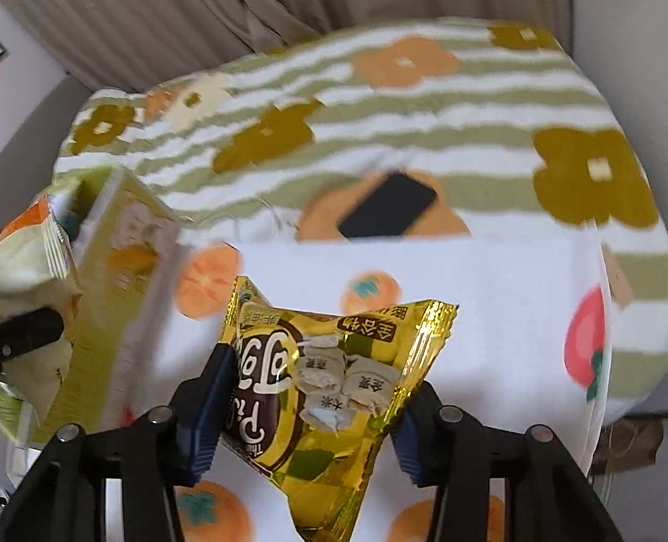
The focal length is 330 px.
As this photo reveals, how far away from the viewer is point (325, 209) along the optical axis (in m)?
0.550

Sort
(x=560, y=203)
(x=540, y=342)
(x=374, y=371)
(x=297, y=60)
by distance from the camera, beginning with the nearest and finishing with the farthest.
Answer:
(x=374, y=371), (x=540, y=342), (x=560, y=203), (x=297, y=60)

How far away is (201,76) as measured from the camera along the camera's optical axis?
98.1 centimetres

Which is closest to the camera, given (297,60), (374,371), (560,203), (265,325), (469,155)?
(374,371)

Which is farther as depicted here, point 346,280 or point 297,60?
point 297,60

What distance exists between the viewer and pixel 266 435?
8.9 cm

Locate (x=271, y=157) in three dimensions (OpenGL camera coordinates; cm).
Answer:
(-13.0, 24.3, -65.0)

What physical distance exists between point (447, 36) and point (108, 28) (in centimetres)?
135.8

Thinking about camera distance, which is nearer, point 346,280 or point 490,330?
point 490,330

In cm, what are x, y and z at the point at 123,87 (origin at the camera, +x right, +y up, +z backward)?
(-99.6, 90.8, -114.2)

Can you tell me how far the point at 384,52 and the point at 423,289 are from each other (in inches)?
30.28

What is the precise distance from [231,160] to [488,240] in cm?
61.6

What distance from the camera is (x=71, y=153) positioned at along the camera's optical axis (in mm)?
875

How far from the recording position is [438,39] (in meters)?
0.691

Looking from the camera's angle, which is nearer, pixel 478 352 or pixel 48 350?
pixel 48 350

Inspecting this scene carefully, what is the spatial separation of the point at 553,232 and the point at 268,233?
46.5 cm

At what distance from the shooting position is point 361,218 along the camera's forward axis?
1.732 feet

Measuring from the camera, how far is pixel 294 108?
71.6cm

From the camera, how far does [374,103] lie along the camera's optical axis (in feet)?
2.113

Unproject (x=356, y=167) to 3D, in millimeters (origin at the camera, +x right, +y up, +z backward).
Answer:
(44, 187, -563)

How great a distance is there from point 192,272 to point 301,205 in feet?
0.913

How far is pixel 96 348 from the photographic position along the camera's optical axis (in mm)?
236
